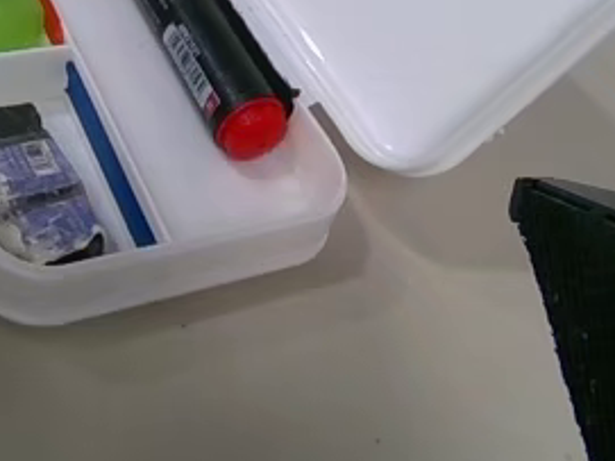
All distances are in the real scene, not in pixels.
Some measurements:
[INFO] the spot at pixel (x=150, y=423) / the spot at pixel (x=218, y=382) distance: 1.7 centimeters.
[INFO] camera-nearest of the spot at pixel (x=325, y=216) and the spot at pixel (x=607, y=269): The spot at pixel (x=607, y=269).
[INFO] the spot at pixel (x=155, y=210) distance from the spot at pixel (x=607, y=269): 11.9 centimeters.
